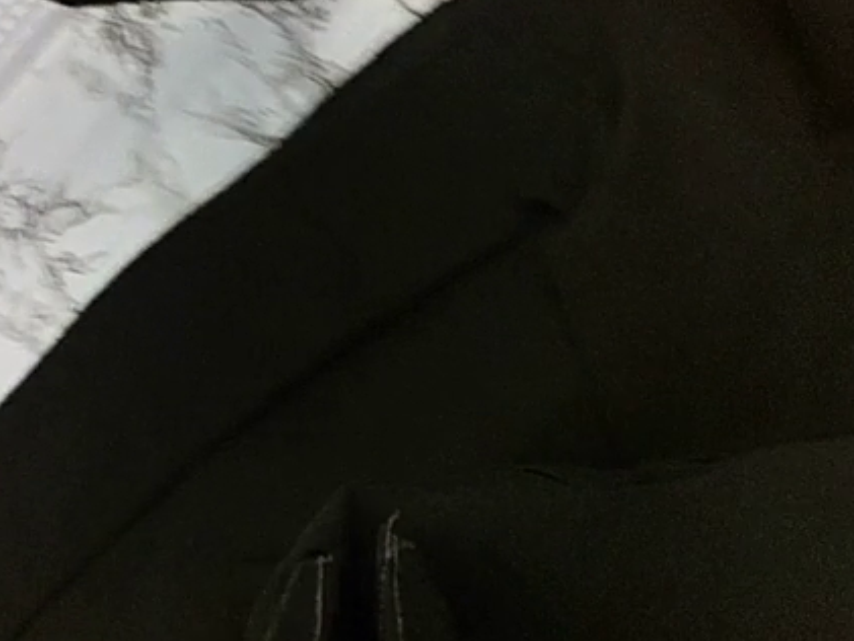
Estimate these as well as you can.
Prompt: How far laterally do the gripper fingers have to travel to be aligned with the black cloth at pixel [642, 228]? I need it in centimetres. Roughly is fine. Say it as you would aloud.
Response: Right by nine centimetres.

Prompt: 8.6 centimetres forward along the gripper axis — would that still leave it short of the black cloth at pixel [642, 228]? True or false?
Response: True.

